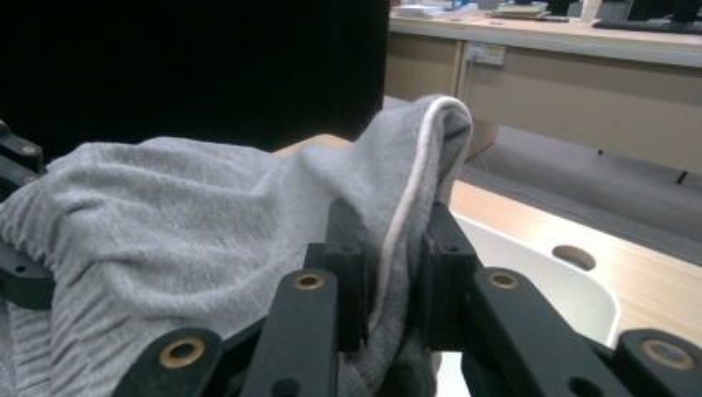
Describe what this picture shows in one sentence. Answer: Black robot grippers hold up a piece of grey fabric with a pale trim over a light wooden table in an office.
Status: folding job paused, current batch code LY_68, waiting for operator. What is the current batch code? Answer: LY_68
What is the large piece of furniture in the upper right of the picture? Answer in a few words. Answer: An office desk
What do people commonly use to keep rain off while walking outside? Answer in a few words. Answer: An umbrella
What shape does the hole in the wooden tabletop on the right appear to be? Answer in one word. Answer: Oval
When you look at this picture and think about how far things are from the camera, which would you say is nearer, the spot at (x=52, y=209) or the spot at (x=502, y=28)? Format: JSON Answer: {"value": "spot at (x=52, y=209)"}
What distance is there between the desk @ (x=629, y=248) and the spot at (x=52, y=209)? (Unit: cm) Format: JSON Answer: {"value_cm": 60.6}
